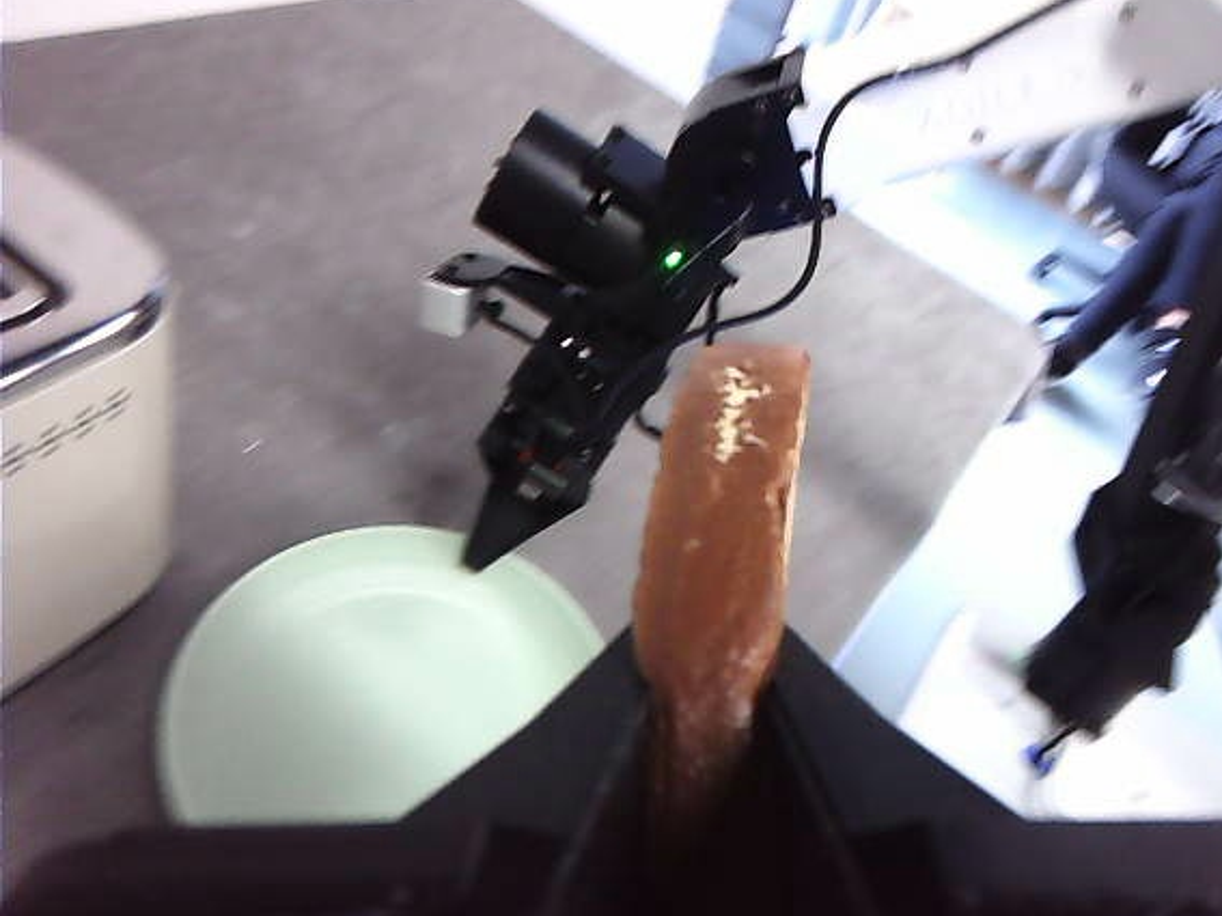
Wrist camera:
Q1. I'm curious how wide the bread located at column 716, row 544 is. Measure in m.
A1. 0.015

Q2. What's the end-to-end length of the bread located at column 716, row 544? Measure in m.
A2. 0.054

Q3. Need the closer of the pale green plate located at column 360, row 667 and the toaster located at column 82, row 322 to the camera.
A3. toaster

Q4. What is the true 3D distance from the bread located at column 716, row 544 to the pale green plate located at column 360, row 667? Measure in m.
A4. 0.425

